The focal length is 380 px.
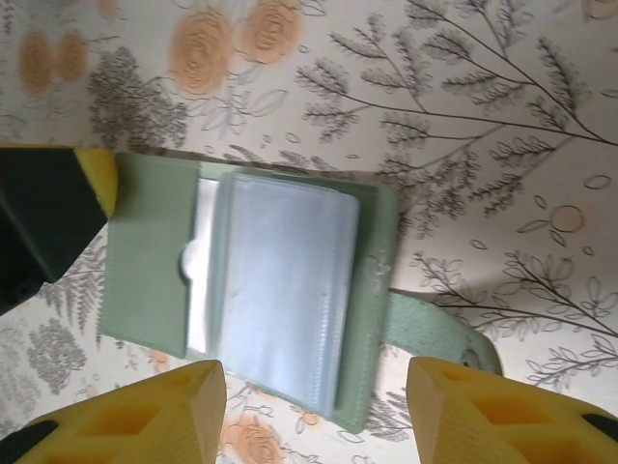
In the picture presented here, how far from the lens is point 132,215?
0.216 m

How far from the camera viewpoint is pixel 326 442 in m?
0.171

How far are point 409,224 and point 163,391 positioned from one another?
10.3 cm

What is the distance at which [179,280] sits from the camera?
20.5 centimetres

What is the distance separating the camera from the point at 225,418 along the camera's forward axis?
199 millimetres

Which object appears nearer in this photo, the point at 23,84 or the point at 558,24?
the point at 558,24

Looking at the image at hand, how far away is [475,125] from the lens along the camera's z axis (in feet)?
0.428

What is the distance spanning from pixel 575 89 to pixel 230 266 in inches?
6.07

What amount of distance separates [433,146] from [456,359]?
0.259 feet

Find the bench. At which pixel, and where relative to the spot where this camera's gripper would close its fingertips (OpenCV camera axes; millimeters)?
(484, 58), offset (58, -95, 34)

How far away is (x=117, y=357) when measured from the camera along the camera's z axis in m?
0.238

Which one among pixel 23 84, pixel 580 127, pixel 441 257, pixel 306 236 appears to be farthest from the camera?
pixel 23 84

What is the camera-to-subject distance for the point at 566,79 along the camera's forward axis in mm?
117

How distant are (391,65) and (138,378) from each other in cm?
22.3

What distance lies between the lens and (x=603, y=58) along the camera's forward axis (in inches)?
4.43

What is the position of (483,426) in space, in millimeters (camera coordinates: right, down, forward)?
(28, 32, 61)

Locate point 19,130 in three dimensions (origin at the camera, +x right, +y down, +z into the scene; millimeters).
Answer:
(-208, -72, 266)

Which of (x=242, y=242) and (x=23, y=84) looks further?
(x=23, y=84)
